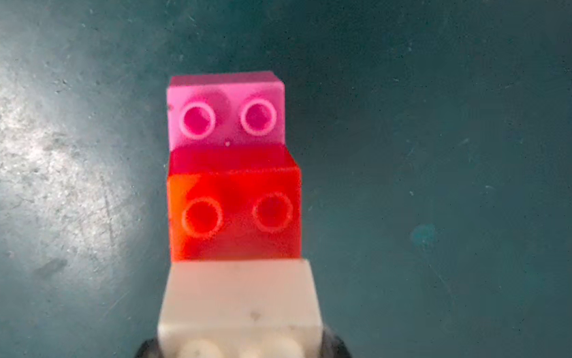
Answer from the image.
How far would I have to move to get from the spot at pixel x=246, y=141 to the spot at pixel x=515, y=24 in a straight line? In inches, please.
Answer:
7.1 in
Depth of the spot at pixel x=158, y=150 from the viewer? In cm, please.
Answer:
22.2 cm
